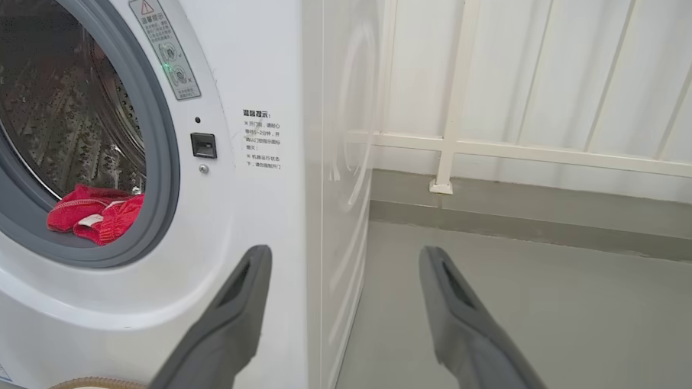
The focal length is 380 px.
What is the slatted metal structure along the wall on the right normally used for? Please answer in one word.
Safety
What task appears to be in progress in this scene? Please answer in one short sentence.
The gripper appears to be handling laundry.
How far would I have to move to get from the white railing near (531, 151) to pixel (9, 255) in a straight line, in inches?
The Euclidean distance from the white railing near (531, 151) to pixel (9, 255) measures 50.2 inches.
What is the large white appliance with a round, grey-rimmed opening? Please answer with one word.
Washer
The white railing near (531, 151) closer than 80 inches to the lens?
Yes
